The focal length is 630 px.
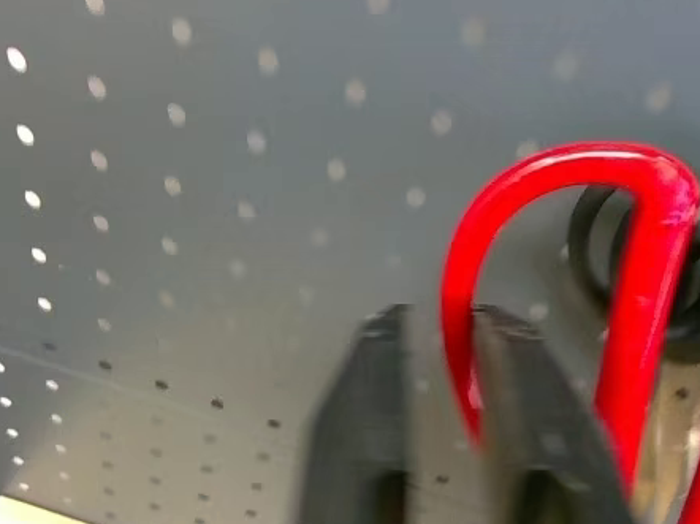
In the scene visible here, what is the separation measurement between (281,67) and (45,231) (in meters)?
0.111

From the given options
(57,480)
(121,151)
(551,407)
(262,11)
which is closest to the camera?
(551,407)

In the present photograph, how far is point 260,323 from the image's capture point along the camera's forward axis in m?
0.223

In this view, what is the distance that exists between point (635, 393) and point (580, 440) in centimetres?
3.2

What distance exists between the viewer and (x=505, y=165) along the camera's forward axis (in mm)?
168

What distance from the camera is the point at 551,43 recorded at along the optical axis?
148 mm

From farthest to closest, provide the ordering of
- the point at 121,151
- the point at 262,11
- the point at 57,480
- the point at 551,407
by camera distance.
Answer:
the point at 57,480 > the point at 121,151 > the point at 262,11 > the point at 551,407

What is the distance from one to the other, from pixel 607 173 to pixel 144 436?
0.241 m

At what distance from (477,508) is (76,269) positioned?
0.183m

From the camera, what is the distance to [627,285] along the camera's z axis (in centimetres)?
10.3

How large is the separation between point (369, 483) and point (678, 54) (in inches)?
4.93

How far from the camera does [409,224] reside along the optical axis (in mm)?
185

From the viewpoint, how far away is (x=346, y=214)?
18.9 centimetres

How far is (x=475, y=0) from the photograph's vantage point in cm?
14.7

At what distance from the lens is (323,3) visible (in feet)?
0.515

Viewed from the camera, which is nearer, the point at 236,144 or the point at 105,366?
the point at 236,144

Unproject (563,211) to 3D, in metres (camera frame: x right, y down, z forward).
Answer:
(0.060, -0.014, 0.172)

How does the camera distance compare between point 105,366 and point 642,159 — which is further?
point 105,366

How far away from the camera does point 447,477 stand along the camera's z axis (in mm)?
247

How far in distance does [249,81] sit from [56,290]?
0.121 m

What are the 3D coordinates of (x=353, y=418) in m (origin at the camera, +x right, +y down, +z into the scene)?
(0.001, 0.023, 0.089)

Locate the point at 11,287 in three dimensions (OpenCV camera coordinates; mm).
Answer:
(-127, 10, 244)

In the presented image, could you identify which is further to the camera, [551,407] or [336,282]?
[336,282]
